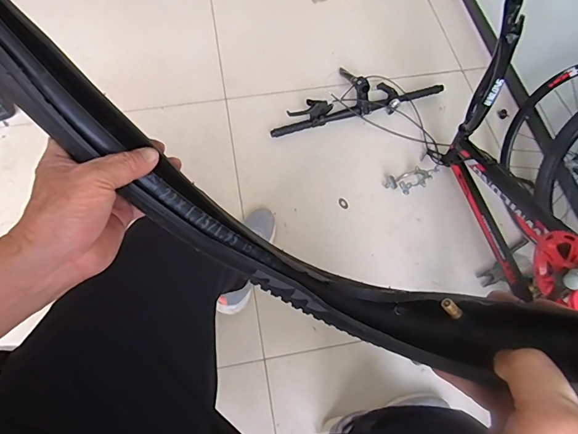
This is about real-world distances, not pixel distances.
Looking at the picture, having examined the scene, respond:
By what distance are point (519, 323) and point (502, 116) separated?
1099 millimetres

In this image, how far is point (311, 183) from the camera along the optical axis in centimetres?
112.9

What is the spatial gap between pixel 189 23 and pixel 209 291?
3.800 feet

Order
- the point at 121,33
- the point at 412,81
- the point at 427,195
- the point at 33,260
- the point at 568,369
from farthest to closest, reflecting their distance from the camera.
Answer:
1. the point at 121,33
2. the point at 412,81
3. the point at 427,195
4. the point at 33,260
5. the point at 568,369

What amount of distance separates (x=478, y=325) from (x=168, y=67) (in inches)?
51.41

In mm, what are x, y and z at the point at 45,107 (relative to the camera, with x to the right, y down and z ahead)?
(-186, -84, 309)

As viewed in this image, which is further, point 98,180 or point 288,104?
point 288,104

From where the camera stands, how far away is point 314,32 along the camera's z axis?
135.7 centimetres

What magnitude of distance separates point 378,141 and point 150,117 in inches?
26.56

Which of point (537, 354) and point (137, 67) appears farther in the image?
point (137, 67)

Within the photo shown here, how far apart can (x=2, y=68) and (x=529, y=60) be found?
130.3cm

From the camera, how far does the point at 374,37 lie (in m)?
1.344

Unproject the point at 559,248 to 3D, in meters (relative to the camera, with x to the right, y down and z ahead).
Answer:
(0.469, 0.054, 0.702)

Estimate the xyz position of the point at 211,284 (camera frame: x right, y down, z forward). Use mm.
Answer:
(-105, 90, 543)

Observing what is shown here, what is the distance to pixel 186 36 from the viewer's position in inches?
53.69

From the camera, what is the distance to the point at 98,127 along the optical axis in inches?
13.48

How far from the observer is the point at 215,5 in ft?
4.589

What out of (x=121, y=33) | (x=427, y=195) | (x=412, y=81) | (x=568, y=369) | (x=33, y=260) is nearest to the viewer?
(x=568, y=369)

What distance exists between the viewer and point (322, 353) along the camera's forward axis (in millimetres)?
938

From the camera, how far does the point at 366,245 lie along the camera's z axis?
41.80 inches

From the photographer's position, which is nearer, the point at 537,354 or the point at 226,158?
the point at 537,354

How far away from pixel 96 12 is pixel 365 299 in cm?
154.3

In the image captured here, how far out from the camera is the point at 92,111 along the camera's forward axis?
1.105 ft
